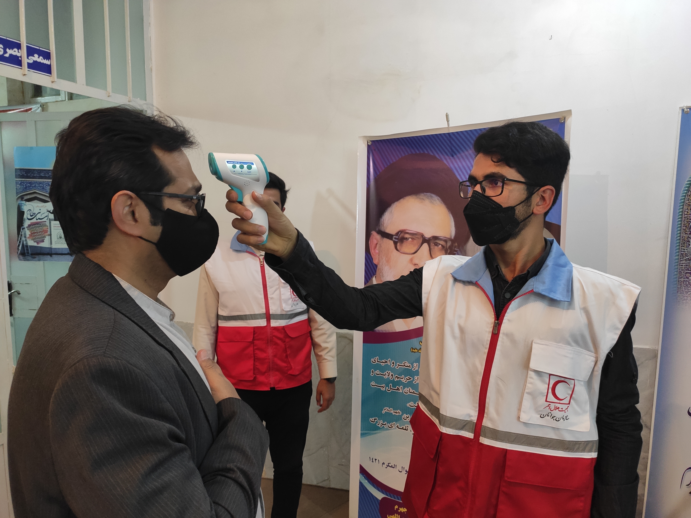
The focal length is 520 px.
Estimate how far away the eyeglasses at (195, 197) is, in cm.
79.3
